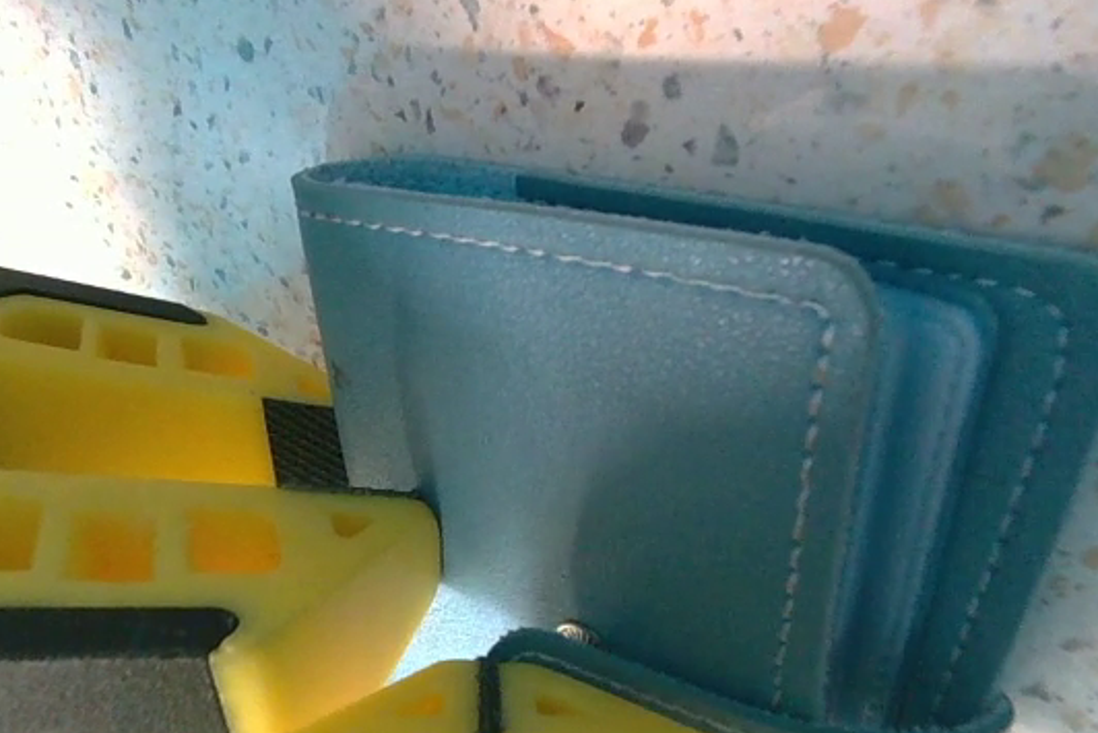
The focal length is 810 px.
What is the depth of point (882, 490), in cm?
6.9
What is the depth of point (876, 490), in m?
0.069
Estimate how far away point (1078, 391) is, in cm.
6.2
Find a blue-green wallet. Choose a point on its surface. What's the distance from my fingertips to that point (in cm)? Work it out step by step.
Where the fingertips would meet: at (493, 705), depth ≈ 9.3 cm
Blue-green wallet: at (770, 447), depth ≈ 6.7 cm
Ahead = object depth - fingertip depth = 6.7 - 9.3 = -2.6 cm
Right of the fingertips ≈ 2.3 cm
Down from the fingertips ≈ -3.1 cm
Straight-line distance = √(ahead² + right² + down²) = √((-2.6)² + 2.3² + (-3.1)²) = 4.7 cm
